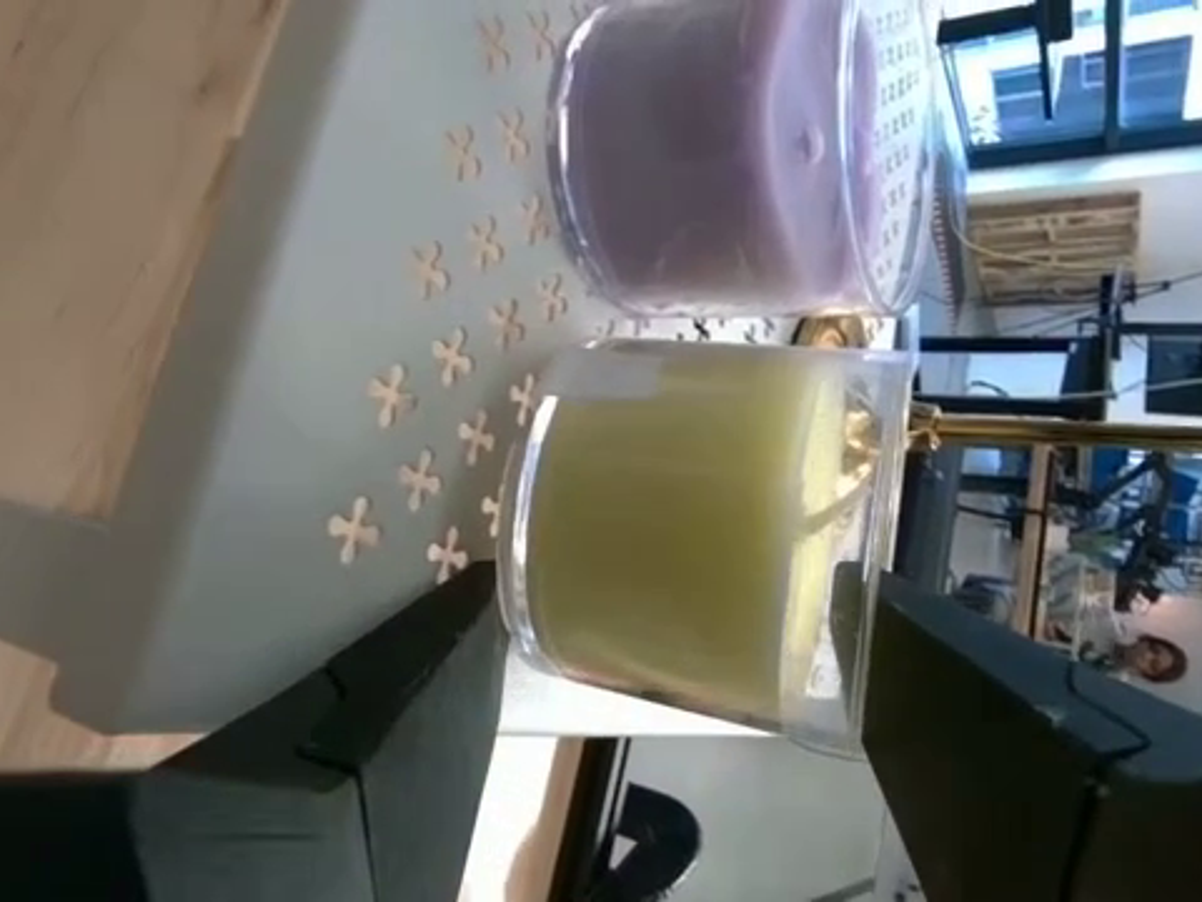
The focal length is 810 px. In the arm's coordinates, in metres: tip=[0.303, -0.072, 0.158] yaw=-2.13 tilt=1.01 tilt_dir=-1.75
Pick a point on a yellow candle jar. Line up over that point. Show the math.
Yellow candle jar: pixel (697, 542)
Spot straight below the gripper: (83, 508)
Error right in the image ≈ -0.013 m (measured parallel to the ground, though from here the point appears right of the landing spot)
Error up in the image ≈ 0.009 m (measured parallel to the ground, though from here the point appears below the landing spot)
Image right, in the arm's axes = (cos(yaw), sin(yaw)) = (cos(-2.13), sin(-2.13)) = (-0.531, -0.848)
Image up, in the arm's axes = (-sin(yaw), cos(yaw)) = (0.848, -0.531)
Move = error right * image right + error up * image up = -0.013 * (-0.531, -0.848) + 0.009 * (0.848, -0.531) = (0.015, 0.006) m
Target = tip + move = (0.303, -0.072) + (0.015, 0.006) = (0.318, -0.066) m
Length of the move = sqrt(0.015^2 + 0.006^2) = 0.016 m
Lined up to begin with (within 0.02 m)? 0.016 < 0.02, so yes
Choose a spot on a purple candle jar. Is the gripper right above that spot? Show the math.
Purple candle jar: pixel (742, 151)
Spot straight below the gripper: (83, 508)
Error right in the image ≈ -0.001 m
Error up in the image ≈ 0.056 m
Image right, in the arm's axes = (cos(yaw), sin(yaw)) = (cos(-2.13), sin(-2.13)) = (-0.531, -0.848)
Image up, in the arm's axes = (-sin(yaw), cos(yaw)) = (0.848, -0.531)
Move = error right * image right + error up * image up = -0.001 * (-0.531, -0.848) + 0.056 * (0.848, -0.531) = (0.048, -0.029) m
Target = tip + move = (0.303, -0.072) + (0.048, -0.029) = (0.351, -0.101) m
Length of the move = sqrt(0.048^2 + (-0.029)^2) = 0.056 m
Lined up (within 0.02 m)? 0.056 >= 0.02, so no
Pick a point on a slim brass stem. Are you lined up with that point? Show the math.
Slim brass stem: pixel (1145, 437)
Spot straight below the gripper: (83, 508)
Error right in the image ≈ 0.133 m
Error up in the image ≈ 0.019 m
Image right, in the arm's axes = (cos(yaw), sin(yaw)) = (cos(-2.13), sin(-2.13)) = (-0.531, -0.848)
Image up, in the arm's axes = (-sin(yaw), cos(yaw)) = (0.848, -0.531)
Move = error right * image right + error up * image up = 0.133 * (-0.531, -0.848) + 0.019 * (0.848, -0.531) = (-0.055, -0.123) m
Target = tip + move = (0.303, -0.072) + (-0.055, -0.123) = (0.248, -0.195) m
Length of the move = sqrt((-0.055)^2 + (-0.123)^2) = 0.135 m
Lined up (within 0.02 m)? 0.135 >= 0.02, so no
